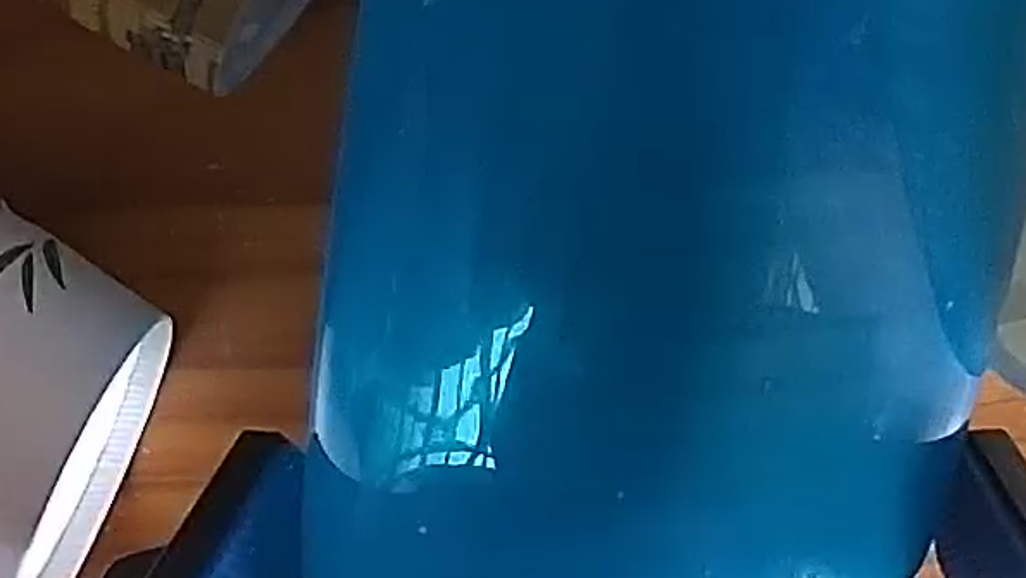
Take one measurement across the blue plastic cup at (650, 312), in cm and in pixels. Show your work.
Physical size ~ 6.0 cm
Edge pixels: (327, 250), (979, 376)
Size in pixels = sqrt((979 - 327)**2 + (376 - 250)**2) = 664 px
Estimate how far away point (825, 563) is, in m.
0.09
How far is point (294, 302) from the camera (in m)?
0.14
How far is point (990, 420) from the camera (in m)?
0.14
